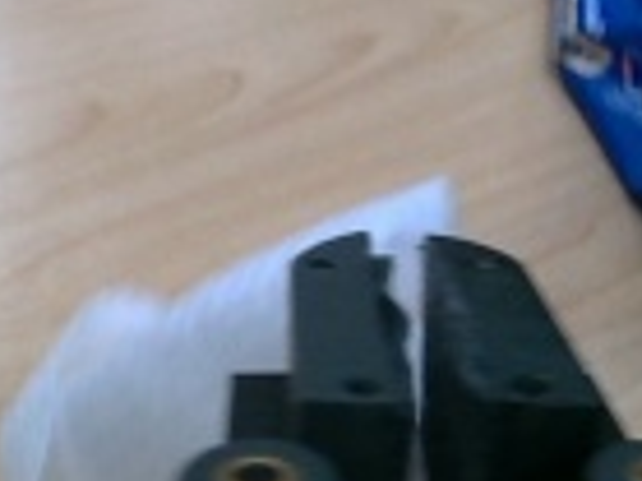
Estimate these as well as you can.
Measured from the camera, the spot at pixel (228, 11) is 0.31 m away.
The nearer to the camera, of the spot at pixel (459, 469) and the spot at pixel (228, 43), is the spot at pixel (459, 469).
The depth of the spot at pixel (34, 312) is 0.21 m.
Between the spot at pixel (57, 478) and the spot at pixel (459, 469), the distance is 0.10 m.
The z-distance from the camera to the spot at pixel (57, 478) is 0.16 m.
The estimated depth of the spot at pixel (163, 34) from the camera is 0.29 m.
Judging by eye, the spot at pixel (200, 104) is 0.27 m from the camera.
The estimated distance from the spot at pixel (200, 104) to the spot at pixel (228, 43) is 0.03 m.
